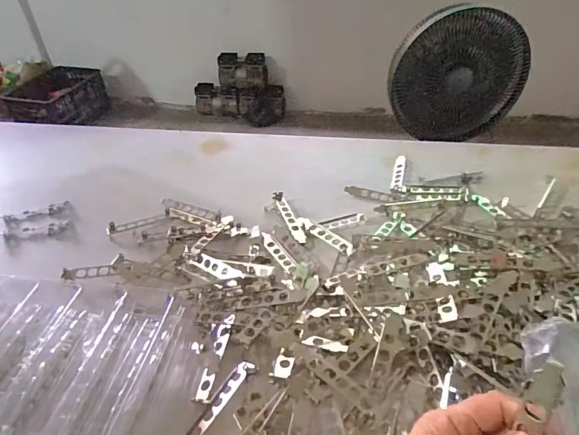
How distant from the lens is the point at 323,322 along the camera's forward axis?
1.617 ft

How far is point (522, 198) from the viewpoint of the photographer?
689mm

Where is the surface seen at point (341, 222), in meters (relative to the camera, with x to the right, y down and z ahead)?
(0.083, 0.008, 0.663)

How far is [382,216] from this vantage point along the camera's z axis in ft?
2.22

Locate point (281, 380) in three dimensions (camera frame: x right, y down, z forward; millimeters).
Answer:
(-8, 172, 435)

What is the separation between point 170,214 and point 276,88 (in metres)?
2.28

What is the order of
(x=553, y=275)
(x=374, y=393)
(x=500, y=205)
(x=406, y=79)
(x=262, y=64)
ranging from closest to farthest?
(x=374, y=393)
(x=553, y=275)
(x=500, y=205)
(x=406, y=79)
(x=262, y=64)

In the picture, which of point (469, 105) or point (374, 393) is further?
point (469, 105)

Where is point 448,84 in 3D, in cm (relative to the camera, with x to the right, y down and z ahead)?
(42.8, -35.8, 111.4)

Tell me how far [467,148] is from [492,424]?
67.7cm

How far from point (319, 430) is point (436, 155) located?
599mm

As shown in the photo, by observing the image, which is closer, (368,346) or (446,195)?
(368,346)

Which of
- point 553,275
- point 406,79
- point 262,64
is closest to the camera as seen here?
point 553,275

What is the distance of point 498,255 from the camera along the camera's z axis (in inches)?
22.18

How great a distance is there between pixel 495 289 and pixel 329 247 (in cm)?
22.6

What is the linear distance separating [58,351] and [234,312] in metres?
0.20

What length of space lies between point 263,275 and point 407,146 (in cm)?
46.7

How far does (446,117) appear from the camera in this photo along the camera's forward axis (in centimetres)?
115.8

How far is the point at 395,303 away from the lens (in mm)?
523

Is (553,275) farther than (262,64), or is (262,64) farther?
(262,64)

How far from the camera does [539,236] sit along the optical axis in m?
0.62

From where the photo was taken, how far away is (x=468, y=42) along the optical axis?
1.05 m

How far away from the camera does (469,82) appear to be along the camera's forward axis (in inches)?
43.46
